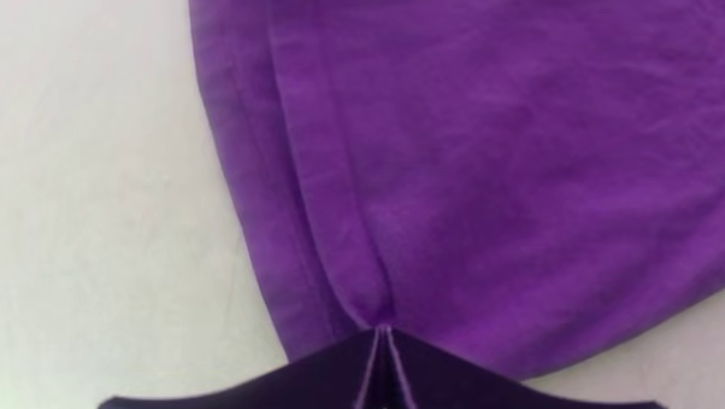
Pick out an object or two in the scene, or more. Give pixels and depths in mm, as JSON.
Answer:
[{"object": "shirt", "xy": [553, 141], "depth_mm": 127}]

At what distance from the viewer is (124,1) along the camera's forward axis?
146 mm

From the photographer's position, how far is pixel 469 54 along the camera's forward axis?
0.132 metres

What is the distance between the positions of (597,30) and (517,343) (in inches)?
4.81

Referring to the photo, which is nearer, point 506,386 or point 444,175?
point 506,386

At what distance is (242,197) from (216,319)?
3.9 centimetres

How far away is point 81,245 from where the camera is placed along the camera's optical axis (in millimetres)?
127

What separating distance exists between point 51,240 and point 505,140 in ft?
0.557

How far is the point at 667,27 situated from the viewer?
13.5cm

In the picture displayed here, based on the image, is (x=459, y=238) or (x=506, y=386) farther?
(x=459, y=238)

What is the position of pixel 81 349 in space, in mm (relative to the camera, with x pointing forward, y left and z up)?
(120, 104, -51)

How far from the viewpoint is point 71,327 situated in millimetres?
122

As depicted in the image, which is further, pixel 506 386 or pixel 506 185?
pixel 506 185

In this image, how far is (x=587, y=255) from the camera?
0.393ft

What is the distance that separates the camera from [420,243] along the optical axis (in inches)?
4.69

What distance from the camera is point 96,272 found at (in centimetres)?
12.5

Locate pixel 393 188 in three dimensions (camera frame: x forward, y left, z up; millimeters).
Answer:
(124, -9, 5)

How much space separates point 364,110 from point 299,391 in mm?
93
